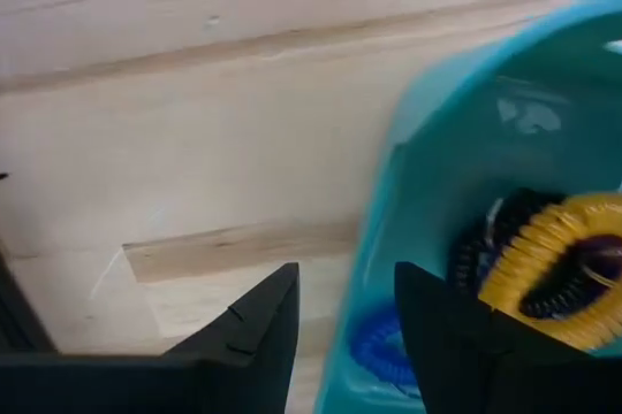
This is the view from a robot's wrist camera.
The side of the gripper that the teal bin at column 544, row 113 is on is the right.
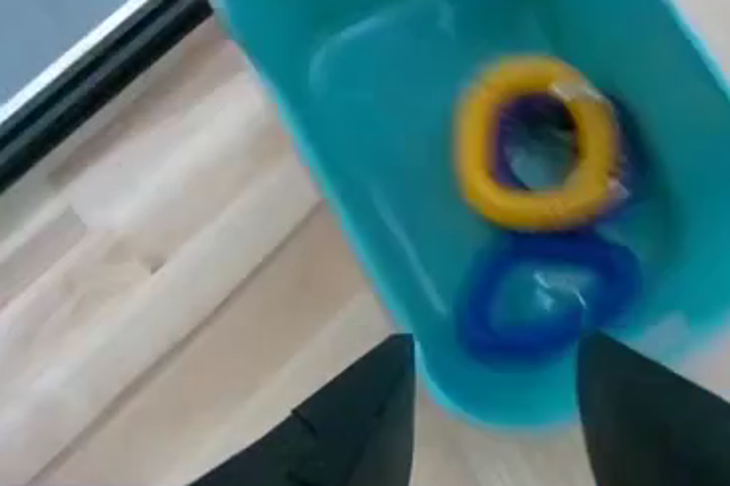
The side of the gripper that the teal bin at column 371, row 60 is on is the left.
